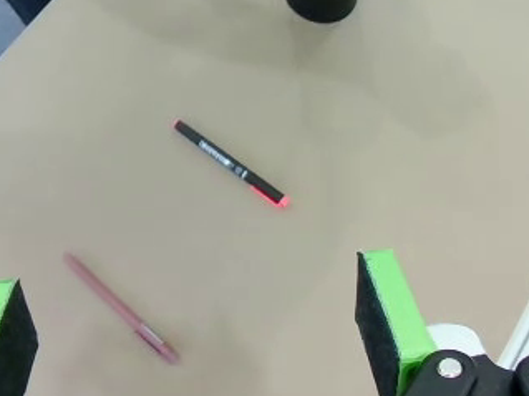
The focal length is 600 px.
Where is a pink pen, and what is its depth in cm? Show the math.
Position in the image: (138, 325)
Edge pixels: (65, 256), (177, 362)
Size in pixels = √((177 - 65)² + (362 - 256)²) = 154 px
Actual size ≈ 14.4 cm
Distance = focal length · actual size / size in pixels = 600 · 14.4 / 154 = 56.1 cm
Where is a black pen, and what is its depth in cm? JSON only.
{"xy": [249, 176], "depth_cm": 57.0}
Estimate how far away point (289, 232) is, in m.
0.555
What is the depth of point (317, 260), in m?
0.544
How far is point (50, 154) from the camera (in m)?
0.595
